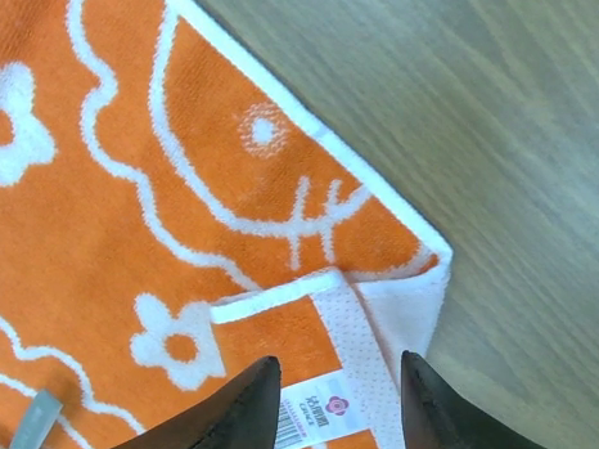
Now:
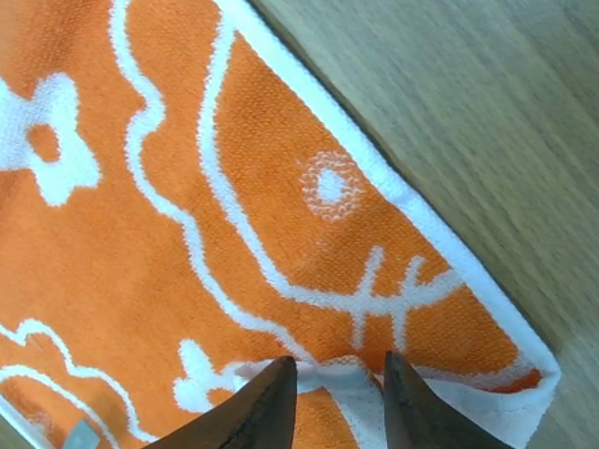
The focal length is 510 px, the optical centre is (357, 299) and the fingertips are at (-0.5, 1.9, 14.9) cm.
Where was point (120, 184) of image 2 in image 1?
[75, 156]
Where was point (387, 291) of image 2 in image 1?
[315, 213]
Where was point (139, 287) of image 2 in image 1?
[94, 250]
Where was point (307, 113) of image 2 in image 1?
[240, 75]
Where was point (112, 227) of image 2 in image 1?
[66, 197]
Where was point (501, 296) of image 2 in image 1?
[401, 200]
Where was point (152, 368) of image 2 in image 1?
[107, 332]
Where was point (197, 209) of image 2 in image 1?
[149, 166]
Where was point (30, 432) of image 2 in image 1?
out of view
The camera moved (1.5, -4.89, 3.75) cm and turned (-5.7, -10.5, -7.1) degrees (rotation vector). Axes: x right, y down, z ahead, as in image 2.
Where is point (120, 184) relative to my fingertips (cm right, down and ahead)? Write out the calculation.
In image 1: (75, 156)
Lens distortion: small
With the camera's turn undone = (75, 156) rotated by (5.7, 10.5, 7.1) degrees = (201, 86)
Disparity in y = 86 − 184 = -98 px
Pixels from centre = 86 − 299 = -213 px
Depth = (focal length × move down − pixels from centre × move ahead) / disparity = (510 × (-4.89) − (-213) × 3.75) / (-98) = (-2493.9 − (-798.75)) / (-98) = -1695.15 / (-98) = 17.3 cm
Right of the camera = (x − centre x) × depth / focal length = (120 − 357) × 17.3 / 510 = -8.0 cm
Down from the camera = (y − centre y) × depth / focal length = (184 − 299) × 17.3 / 510 = -3.9 cm
Offset = (right, down, depth) − fingertips = (-8.0, -3.9, 17.3) − (-0.5, 1.9, 14.9) = (-7.5, -5.8, 2.4) cm
Between the fingers? no
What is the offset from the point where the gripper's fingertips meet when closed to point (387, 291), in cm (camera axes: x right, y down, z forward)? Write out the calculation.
In image 1: (315, 213)
Lens distortion: small
With the camera's turn undone = (315, 213) rotated by (5.7, 10.5, 7.1) degrees = (423, 161)
Disparity in y = 161 − 291 = -130 px
Pixels from centre = 161 − 299 = -138 px
Depth = (focal length × move down − pixels from centre × move ahead) / disparity = (510 × (-4.89) − (-138) × 3.75) / (-130) = (-2493.9 − (-517.5)) / (-130) = -1976.4 / (-130) = 15.2 cm
Right of the camera = (x − centre x) × depth / focal length = (387 − 357) × 15.2 / 510 = 0.9 cm
Down from the camera = (y − centre y) × depth / focal length = (291 − 299) × 15.2 / 510 = -0.2 cm
Offset = (right, down, depth) − fingertips = (0.9, -0.2, 15.2) − (-0.5, 1.9, 14.9) = (1.4, -2.1, 0.3) cm
Between the fingers? no
